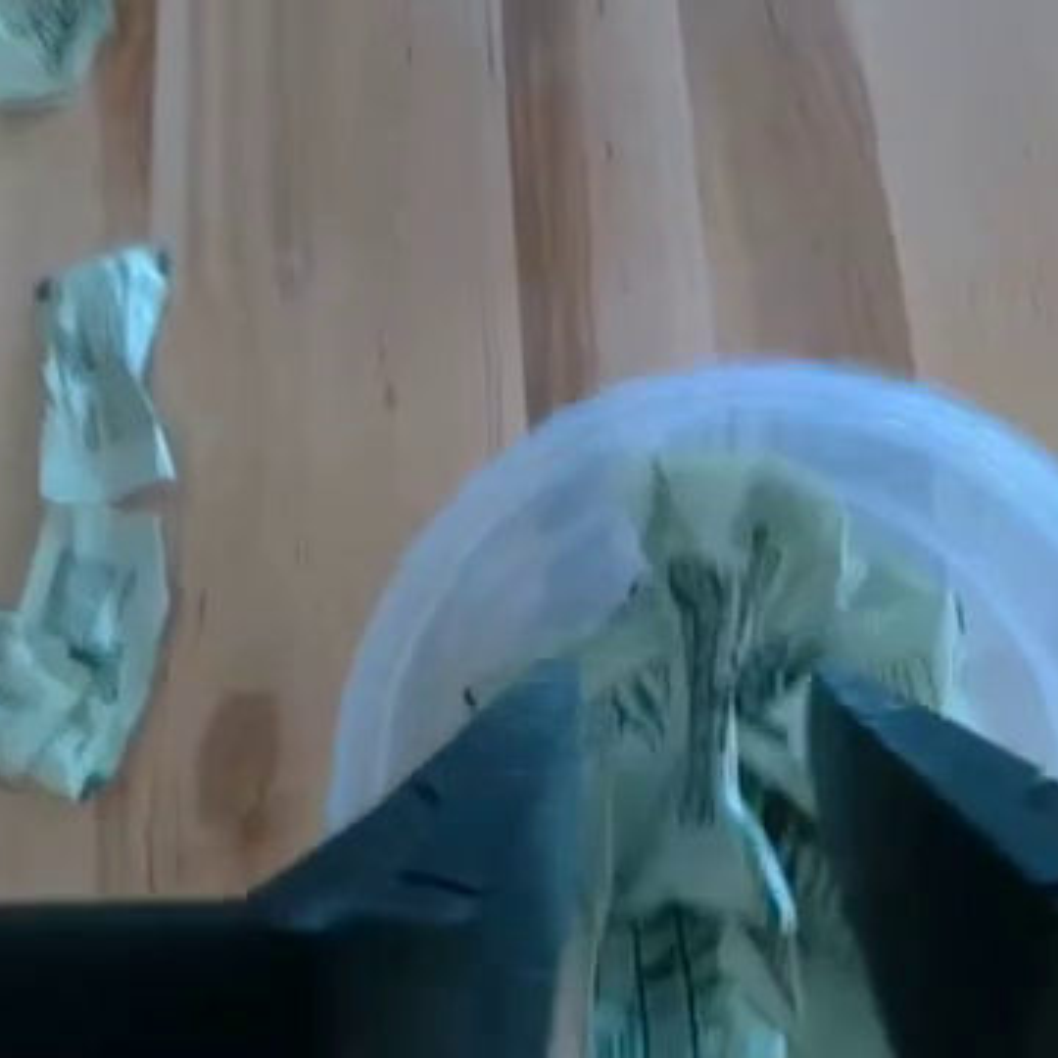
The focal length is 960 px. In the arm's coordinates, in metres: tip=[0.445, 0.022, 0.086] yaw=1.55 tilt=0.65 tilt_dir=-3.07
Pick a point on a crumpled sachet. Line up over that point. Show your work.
Crumpled sachet: at (706, 636)
Spot straight below the gripper: (705, 710)
Offset right in the image ≈ 0.000 m
Offset up in the image ≈ 0.010 m
Image right, in the arm's axes = (cos(yaw), sin(yaw)) = (cos(1.55), sin(1.55)) = (0.021, 1.000)
Image up, in the arm's axes = (-sin(yaw), cos(yaw)) = (-1.000, 0.021)
Move = offset right · image right + offset up · image up = 0.000 · (0.021, 1.000) + 0.010 · (-1.000, 0.021) = (-0.010, 0.000) m
New position = tip + move = (0.445, 0.022) + (-0.010, 0.000) = (0.435, 0.022) m
Distance to move = √((-0.010)² + 0.000²) = 0.010 m
Lined up before the move (within 0.02 m)? 0.010 < 0.02, so yes
